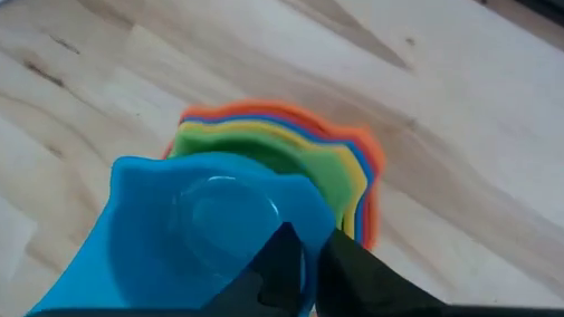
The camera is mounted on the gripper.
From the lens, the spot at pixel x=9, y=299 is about 21.3 cm away.
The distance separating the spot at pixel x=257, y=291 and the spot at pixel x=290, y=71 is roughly 13.4 cm.
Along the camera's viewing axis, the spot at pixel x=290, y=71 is 17.9 cm out.
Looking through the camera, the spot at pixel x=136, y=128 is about 19.3 cm away.
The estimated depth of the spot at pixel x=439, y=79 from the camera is 16.9 cm.
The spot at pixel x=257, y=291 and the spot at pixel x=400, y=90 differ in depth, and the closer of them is the spot at pixel x=257, y=291.
